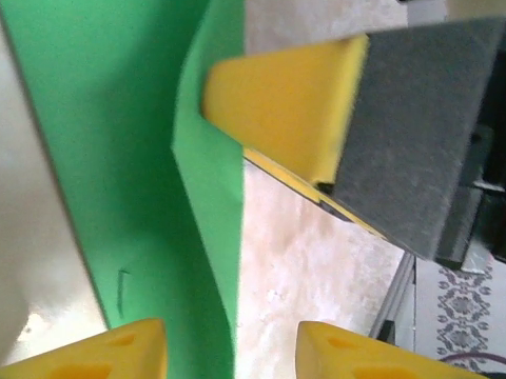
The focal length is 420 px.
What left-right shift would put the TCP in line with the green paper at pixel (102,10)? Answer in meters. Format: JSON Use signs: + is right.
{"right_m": -0.034}
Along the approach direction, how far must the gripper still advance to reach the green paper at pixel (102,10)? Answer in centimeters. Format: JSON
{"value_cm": 4.7}
